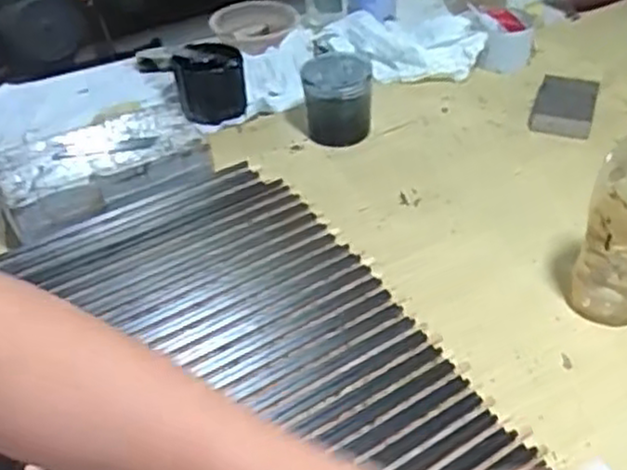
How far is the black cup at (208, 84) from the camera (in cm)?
91.2
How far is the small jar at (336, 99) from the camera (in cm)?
85.1
